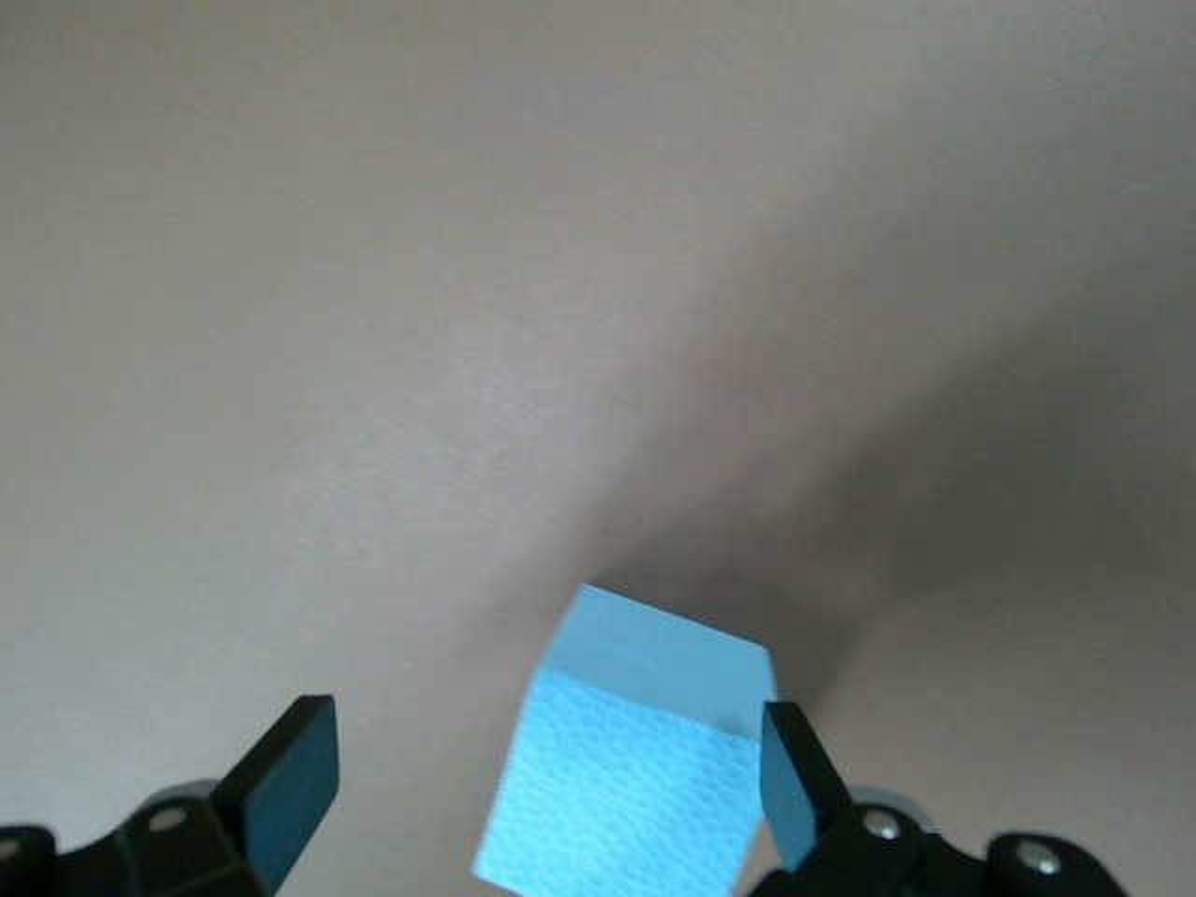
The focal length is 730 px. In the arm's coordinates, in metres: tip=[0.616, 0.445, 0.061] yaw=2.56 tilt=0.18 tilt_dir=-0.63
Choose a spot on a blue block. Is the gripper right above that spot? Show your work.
Blue block: at (636, 767)
Spot straight below the gripper: (555, 714)
Gap right in the picture ≈ 0.019 m
Gap up in the picture ≈ -0.010 m
Picture right, in the arm's axes = (cos(yaw), sin(yaw)) = (cos(2.56), sin(2.56)) = (-0.836, 0.549)
Picture up, in the arm's axes = (-sin(yaw), cos(yaw)) = (-0.549, -0.836)
Move = gap right · picture right + gap up · picture up = 0.019 · (-0.836, 0.549) + (-0.010) · (-0.549, -0.836) = (-0.010, 0.019) m
Target = tip + move = (0.616, 0.445) + (-0.010, 0.019) = (0.606, 0.464) m
Distance to move = √((-0.010)² + 0.019²) = 0.021 m
Lined up (within 0.02 m)? 0.021 ≥ 0.02, so no
